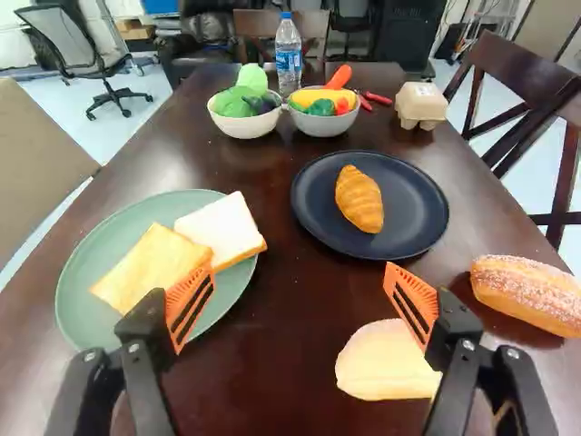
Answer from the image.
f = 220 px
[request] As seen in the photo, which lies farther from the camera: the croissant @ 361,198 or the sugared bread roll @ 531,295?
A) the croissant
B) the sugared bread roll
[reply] A
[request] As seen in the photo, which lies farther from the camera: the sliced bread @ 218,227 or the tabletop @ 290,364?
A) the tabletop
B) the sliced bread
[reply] B
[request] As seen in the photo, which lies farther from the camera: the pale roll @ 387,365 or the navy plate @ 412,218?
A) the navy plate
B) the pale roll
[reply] A
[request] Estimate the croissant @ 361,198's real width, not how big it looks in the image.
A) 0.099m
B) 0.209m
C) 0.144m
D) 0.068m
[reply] A
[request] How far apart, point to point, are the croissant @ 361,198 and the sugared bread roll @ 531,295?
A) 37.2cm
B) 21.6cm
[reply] B
